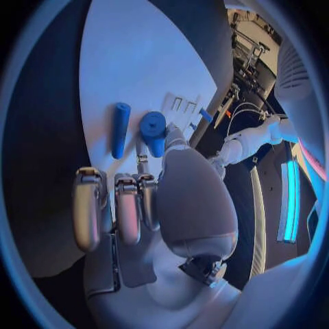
I'm curious how long the blue cylinder at (120, 128) is.
=> It measures roughly 5.1 cm.
